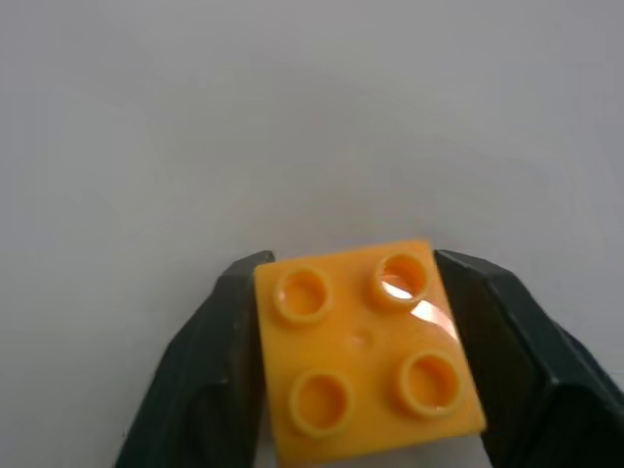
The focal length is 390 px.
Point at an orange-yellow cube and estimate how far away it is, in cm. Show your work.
Pixel: (367, 370)
Edge pixels: (347, 252), (383, 448)
Size in the image = √((383 - 347)² + (448 - 252)²) = 199 px
Physical size ≈ 3.4 cm
Distance from the camera = focal length × physical size / size in the image = 390 × 3.4 / 199 = 6.7 cm
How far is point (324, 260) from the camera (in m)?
0.07
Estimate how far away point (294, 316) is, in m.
0.07
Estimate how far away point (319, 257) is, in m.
0.08
